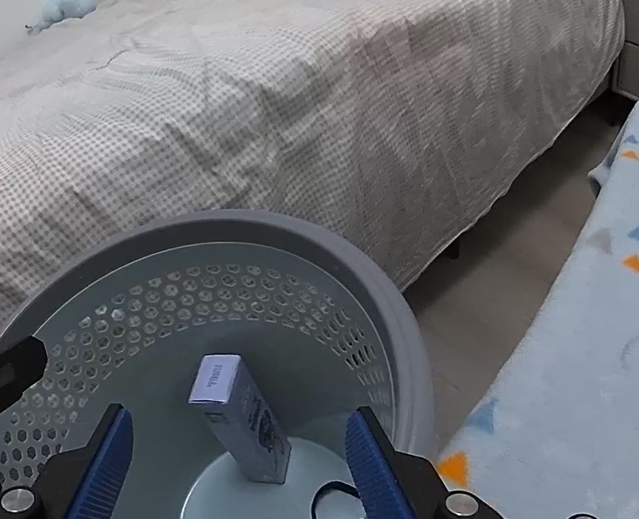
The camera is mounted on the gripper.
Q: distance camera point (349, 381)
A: Estimated at 28.7 centimetres.
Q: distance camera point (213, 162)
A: Estimated at 38.3 centimetres.
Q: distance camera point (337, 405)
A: Estimated at 31.9 centimetres.
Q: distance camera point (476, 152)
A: Estimated at 64.6 centimetres.
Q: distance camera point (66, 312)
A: Estimated at 27.0 centimetres.
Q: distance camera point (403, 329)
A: Estimated at 18.8 centimetres.
